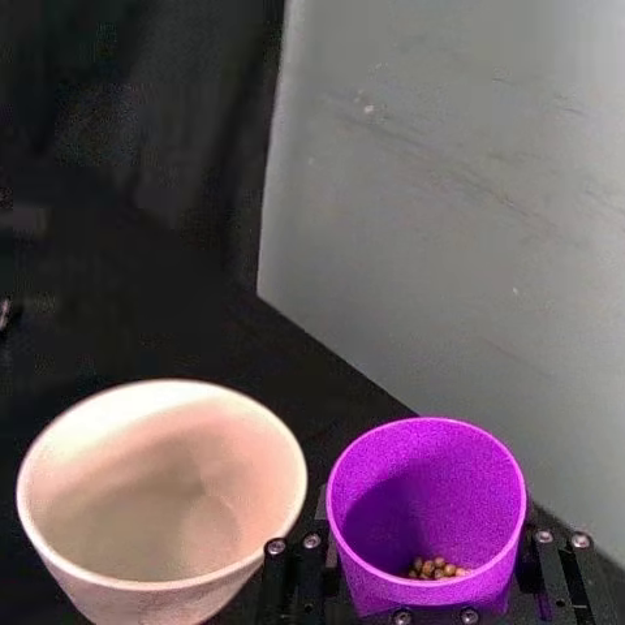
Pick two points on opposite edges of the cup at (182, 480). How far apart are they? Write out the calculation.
Actual span ≈ 13.0 cm
Edges: (54, 576), (271, 414)
Apparent span = √((271 − 54)² + (576 − 414)²) = 271 px
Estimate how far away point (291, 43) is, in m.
0.83
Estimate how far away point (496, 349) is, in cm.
74.9
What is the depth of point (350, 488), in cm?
15.2
